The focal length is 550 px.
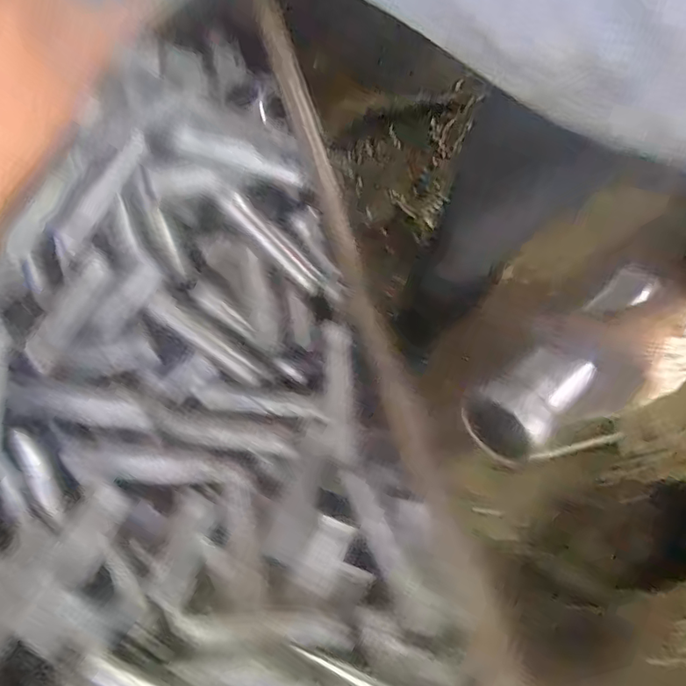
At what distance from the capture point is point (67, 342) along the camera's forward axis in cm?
73.2

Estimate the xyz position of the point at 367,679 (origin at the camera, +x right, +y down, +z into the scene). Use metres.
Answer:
(0.031, 0.431, 0.711)

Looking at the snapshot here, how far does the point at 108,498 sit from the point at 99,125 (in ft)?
1.647

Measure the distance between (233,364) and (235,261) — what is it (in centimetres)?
15.0

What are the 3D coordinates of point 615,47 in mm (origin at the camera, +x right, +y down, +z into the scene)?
(139, -151, 283)

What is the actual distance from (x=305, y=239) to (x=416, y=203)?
0.595 meters

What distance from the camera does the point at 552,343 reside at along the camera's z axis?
396 millimetres

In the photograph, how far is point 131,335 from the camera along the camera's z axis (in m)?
0.784

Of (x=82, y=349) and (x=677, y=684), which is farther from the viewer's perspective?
(x=82, y=349)

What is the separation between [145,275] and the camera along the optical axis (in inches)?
31.40

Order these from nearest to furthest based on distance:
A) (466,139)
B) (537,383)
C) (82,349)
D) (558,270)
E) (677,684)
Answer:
(537,383) → (677,684) → (82,349) → (558,270) → (466,139)

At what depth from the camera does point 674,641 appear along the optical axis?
2.097 feet

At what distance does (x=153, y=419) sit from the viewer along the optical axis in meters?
0.772

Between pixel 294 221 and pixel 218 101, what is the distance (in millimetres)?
201

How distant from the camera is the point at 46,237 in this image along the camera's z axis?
0.747 metres

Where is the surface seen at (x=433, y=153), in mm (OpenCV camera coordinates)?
(220, -459, 1346)

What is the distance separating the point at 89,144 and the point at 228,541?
1.894ft

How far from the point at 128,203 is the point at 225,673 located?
0.633 meters

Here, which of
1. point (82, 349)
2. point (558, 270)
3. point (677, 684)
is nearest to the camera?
point (677, 684)

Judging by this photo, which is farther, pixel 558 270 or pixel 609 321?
pixel 558 270

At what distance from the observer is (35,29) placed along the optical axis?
0.381 m

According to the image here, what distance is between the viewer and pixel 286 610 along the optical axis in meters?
0.716

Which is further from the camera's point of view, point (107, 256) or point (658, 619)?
point (107, 256)
